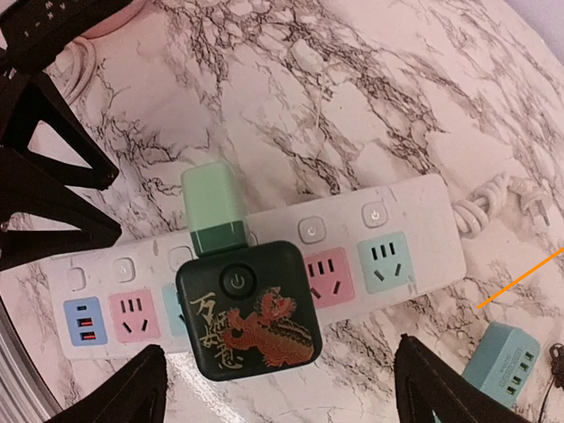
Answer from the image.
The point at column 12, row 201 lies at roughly 81 mm from the camera.
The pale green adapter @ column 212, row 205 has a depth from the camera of 144 mm.
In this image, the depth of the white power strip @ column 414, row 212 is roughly 188 mm.
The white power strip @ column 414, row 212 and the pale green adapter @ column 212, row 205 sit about 130 mm from each other.
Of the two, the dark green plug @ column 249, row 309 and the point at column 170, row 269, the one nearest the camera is the dark green plug @ column 249, row 309.
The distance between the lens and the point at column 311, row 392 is 195 mm.
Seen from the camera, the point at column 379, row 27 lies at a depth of 251 mm.
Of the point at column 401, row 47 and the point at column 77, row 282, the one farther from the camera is the point at column 401, row 47.
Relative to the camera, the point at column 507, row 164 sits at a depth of 226 mm.
